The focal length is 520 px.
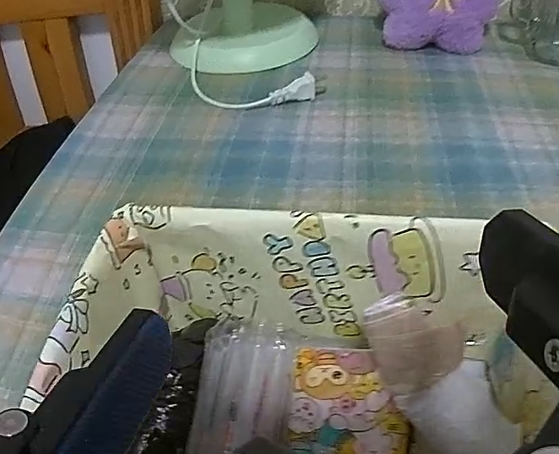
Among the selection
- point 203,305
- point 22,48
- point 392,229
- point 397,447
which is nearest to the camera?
point 397,447

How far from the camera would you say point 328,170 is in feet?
1.303

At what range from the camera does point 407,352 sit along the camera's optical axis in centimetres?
18.3

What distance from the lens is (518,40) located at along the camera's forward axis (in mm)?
562

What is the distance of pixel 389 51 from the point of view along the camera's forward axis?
54.4cm

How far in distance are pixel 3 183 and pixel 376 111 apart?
62.6cm

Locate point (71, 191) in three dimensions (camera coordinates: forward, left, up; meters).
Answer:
(0.398, 0.170, 0.024)

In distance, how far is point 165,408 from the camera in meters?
0.206

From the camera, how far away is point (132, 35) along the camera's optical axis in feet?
2.145

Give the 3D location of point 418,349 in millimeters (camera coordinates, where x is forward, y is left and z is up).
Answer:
(182, -49, -46)

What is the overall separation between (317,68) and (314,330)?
349 mm

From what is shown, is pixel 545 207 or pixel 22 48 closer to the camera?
pixel 545 207

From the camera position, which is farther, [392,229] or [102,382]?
[392,229]

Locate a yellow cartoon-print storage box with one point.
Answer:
(234, 246)

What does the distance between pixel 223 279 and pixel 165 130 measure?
25.1cm

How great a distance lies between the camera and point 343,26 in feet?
1.985

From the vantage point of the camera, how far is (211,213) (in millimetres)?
221

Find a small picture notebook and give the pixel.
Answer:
[344,407]

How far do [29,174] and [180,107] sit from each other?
1.390 feet
